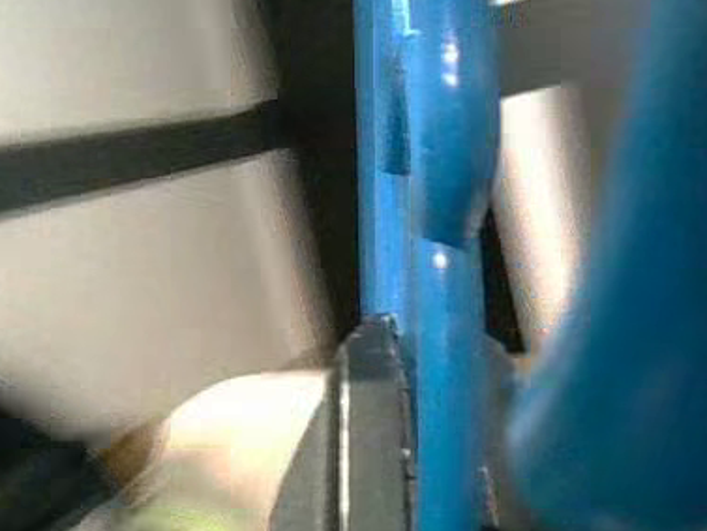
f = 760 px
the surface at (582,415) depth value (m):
0.070
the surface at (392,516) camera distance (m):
0.071
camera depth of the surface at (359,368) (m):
0.087
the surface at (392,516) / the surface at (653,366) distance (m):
0.027
